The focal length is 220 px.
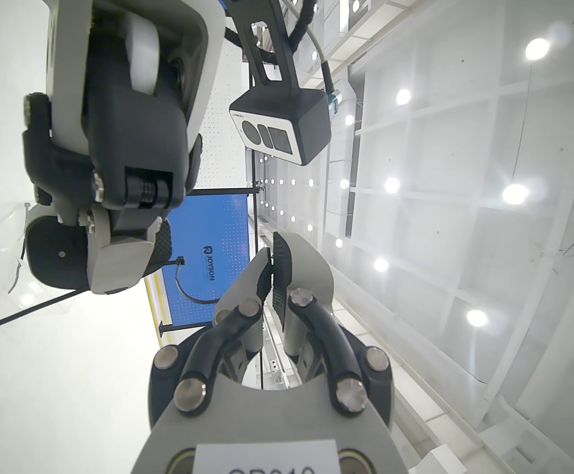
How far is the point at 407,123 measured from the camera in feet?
11.65

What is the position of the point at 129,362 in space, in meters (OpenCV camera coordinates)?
(-0.317, 0.269, 0.460)

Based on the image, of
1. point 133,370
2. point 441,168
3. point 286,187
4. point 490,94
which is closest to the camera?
point 133,370

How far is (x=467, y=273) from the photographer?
2939 millimetres

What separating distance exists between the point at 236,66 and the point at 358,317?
4.91 m

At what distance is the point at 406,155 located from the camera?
3.62 m

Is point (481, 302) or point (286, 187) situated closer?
point (481, 302)

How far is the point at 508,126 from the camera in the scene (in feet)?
7.62

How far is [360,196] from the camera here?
15.090 feet

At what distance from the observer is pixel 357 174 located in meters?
4.69

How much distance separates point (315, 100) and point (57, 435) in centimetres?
44.0

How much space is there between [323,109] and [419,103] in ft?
14.51

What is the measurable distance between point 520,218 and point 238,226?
312.7 cm

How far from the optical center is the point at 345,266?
5293 millimetres

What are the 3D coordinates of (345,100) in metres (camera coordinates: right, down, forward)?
(1.405, -2.865, 4.539)

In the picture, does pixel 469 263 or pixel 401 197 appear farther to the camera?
pixel 401 197

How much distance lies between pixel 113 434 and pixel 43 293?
0.30 m

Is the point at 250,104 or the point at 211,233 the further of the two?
the point at 211,233

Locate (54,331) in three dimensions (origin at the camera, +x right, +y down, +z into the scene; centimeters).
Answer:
(-28.1, 11.9, 26.3)

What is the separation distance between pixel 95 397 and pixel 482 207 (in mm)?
3790

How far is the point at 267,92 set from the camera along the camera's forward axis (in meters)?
0.15

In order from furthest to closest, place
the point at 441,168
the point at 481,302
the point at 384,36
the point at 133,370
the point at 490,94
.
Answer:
the point at 384,36 > the point at 441,168 > the point at 481,302 > the point at 490,94 > the point at 133,370

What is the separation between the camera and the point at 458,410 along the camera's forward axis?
3.19 metres
